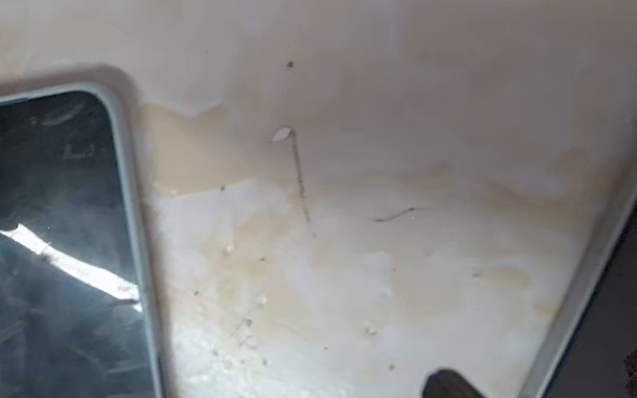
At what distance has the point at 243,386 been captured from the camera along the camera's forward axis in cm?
19.4

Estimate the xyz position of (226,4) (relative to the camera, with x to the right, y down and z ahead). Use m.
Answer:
(-0.030, -0.060, 0.171)

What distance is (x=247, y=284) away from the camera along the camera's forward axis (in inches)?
7.42

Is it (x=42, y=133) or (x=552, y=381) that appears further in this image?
(x=552, y=381)

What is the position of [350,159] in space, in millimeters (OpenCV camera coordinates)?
(9, -13, 182)

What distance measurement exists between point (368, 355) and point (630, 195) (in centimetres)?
8.9

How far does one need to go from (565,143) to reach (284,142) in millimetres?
84

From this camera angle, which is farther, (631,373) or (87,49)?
(631,373)

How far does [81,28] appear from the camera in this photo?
16.9 cm

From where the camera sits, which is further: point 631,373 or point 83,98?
point 631,373

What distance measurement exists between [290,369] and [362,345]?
25 millimetres

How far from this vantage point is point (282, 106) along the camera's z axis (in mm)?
178

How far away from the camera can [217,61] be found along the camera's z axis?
17.4cm

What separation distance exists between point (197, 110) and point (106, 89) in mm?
32

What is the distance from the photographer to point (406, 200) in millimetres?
186

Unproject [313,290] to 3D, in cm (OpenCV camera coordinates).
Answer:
(-0.4, 2.7, 18.9)

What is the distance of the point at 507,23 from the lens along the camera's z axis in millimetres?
178

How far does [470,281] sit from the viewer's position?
19.1 cm

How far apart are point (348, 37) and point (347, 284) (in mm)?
75

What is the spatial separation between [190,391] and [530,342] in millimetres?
109

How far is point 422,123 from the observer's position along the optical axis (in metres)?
0.182
